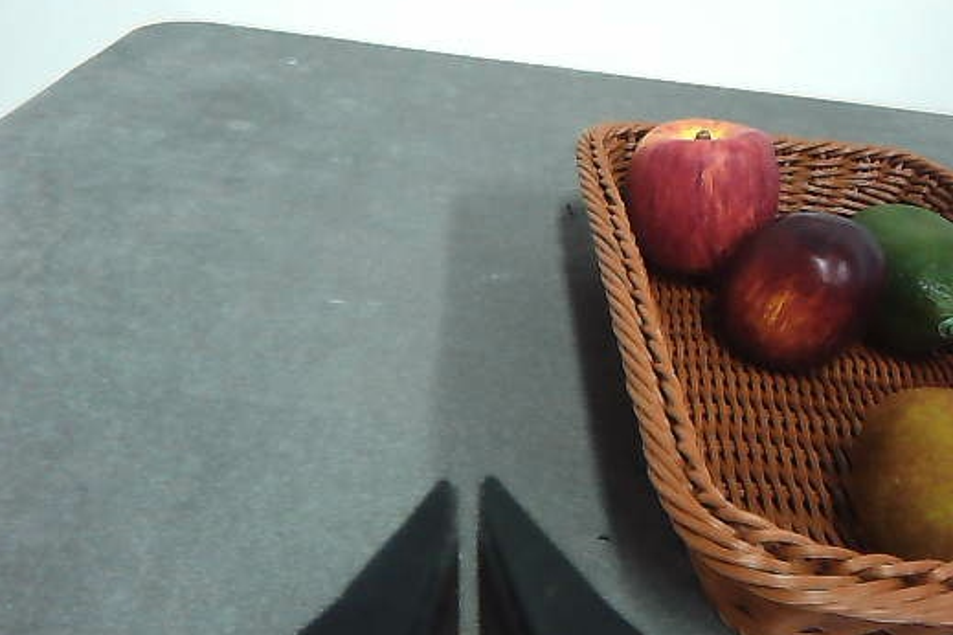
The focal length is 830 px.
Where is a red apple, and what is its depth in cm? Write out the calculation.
Location: (704, 193)
Endpoints: (702, 120), (702, 274)
Span in pixels = 274 - 120 = 154 px
Actual span ≈ 7.2 cm
Depth = focal length · actual span / span in pixels = 830 · 7.2 / 154 = 38.8 cm
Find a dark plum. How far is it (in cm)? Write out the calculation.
Location: (796, 290)
Endpoints: (769, 366), (831, 213)
Span in pixels = √((831 - 769)² + (366 - 213)²) = 165 px
Actual span ≈ 6.6 cm
Depth = focal length · actual span / span in pixels = 830 · 6.6 / 165 = 33.2 cm
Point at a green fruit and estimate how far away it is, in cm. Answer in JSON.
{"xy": [924, 278], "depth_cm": 33.9}
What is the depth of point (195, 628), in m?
0.227
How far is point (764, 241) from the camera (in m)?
0.335
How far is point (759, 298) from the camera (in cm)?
32.7
